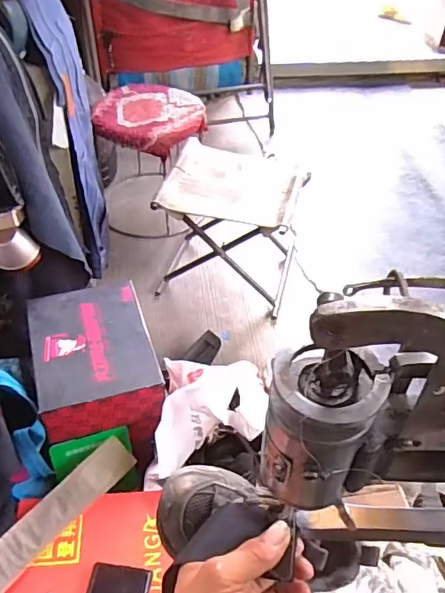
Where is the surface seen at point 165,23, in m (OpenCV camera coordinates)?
(-0.140, -0.665, 1.317)

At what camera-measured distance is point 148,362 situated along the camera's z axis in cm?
73.3

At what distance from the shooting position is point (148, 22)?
131.2 centimetres

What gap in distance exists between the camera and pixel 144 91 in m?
1.19

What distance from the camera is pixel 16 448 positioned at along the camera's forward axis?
66.2cm

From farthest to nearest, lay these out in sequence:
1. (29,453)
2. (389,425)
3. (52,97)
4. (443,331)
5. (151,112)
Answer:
(151,112) > (52,97) > (29,453) > (389,425) > (443,331)

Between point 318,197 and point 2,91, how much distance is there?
879mm

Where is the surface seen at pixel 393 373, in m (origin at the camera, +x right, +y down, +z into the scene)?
(0.088, 0.040, 0.274)

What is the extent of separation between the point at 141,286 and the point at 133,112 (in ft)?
1.21

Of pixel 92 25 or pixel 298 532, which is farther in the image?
pixel 92 25

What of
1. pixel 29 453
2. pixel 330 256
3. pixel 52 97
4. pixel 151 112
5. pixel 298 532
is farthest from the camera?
pixel 330 256

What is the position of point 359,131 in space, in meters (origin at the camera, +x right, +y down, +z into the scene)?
(0.415, -0.497, 1.624)

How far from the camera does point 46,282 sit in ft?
2.92

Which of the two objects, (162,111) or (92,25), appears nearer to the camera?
(162,111)

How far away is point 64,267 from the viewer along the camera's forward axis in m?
0.89

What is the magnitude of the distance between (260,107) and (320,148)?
239 mm

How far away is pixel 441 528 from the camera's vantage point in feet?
1.28

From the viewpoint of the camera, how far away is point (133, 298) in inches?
32.09

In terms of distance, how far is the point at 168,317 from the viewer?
1.09 metres

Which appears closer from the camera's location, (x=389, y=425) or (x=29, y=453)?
(x=389, y=425)

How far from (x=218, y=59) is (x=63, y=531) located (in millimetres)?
1197

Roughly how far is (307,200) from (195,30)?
19.69 inches

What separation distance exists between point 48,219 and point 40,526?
428 mm
